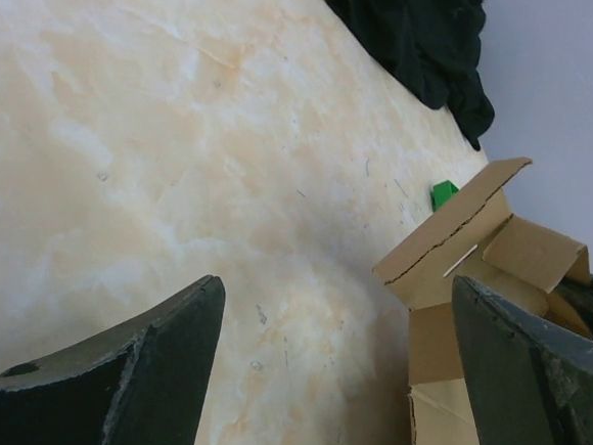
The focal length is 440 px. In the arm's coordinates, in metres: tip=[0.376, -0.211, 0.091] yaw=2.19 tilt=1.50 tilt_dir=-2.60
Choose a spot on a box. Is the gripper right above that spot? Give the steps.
Box: at (473, 240)
Spot straight below the gripper: (203, 340)
Gap right in the image ≈ 0.118 m
Gap up in the image ≈ 0.072 m
Image right, in the arm's axes = (cos(yaw), sin(yaw)) = (cos(2.19), sin(2.19)) = (-0.580, 0.814)
Image up, in the arm's axes = (-sin(yaw), cos(yaw)) = (-0.814, -0.580)
Move = gap right × image right + gap up × image up = 0.118 × (-0.580, 0.814) + 0.072 × (-0.814, -0.580) = (-0.127, 0.054) m
New position = tip + move = (0.376, -0.211) + (-0.127, 0.054) = (0.249, -0.157) m
Distance to move = √((-0.127)² + 0.054²) = 0.138 m
Lined up (within 0.02 m)? 0.138 ≥ 0.02, so no
